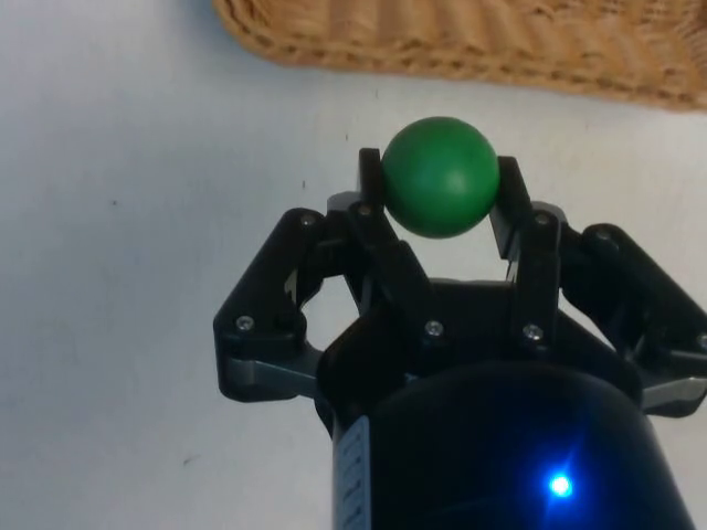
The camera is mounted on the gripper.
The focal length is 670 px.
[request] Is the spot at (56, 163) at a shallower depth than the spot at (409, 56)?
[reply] no
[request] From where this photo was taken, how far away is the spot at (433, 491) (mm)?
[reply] 103 millimetres
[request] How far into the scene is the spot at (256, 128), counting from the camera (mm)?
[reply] 400 millimetres
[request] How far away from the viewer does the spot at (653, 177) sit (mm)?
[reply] 447 millimetres
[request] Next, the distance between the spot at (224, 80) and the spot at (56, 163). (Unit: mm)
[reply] 112 millimetres
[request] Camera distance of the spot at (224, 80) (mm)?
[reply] 383 millimetres
